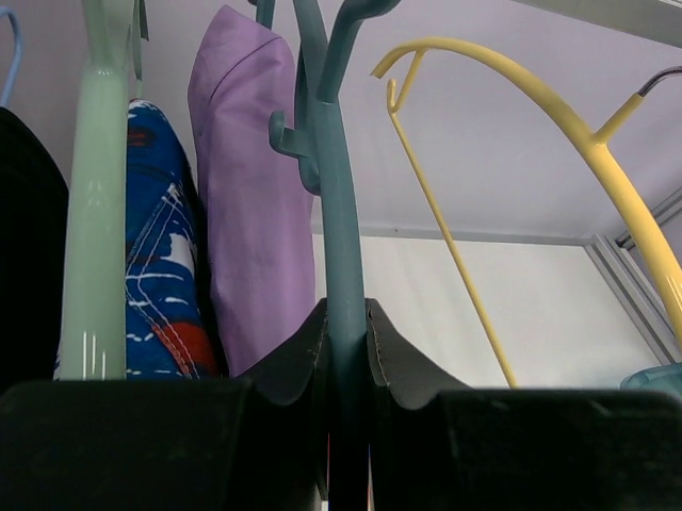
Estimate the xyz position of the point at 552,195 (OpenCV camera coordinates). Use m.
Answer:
(0.373, -0.110, 0.749)

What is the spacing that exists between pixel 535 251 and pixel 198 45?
26.37 inches

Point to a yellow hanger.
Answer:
[596, 149]

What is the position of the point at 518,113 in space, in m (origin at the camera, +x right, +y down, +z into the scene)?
(0.241, -0.200, 0.580)

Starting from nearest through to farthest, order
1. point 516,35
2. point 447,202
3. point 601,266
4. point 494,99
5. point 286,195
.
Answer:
1. point 286,195
2. point 516,35
3. point 494,99
4. point 447,202
5. point 601,266

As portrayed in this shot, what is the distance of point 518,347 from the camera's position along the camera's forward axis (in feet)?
2.110

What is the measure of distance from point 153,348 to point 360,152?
1.534 ft

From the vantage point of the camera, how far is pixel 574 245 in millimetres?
850

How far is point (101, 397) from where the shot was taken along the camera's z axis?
3.3 centimetres

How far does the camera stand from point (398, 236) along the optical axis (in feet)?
2.353

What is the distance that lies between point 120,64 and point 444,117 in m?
0.501

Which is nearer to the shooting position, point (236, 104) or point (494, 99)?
point (236, 104)

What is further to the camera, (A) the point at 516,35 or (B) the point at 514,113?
(B) the point at 514,113

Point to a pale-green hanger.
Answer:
(95,214)

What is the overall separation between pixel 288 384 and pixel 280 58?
0.617ft

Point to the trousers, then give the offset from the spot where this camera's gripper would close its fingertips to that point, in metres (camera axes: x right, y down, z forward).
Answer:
(250, 214), offset (-0.046, -0.039, 0.046)

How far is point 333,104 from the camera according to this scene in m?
0.133

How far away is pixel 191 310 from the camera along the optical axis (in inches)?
7.32

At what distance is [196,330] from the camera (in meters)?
0.184

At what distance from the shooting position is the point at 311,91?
13.4 cm
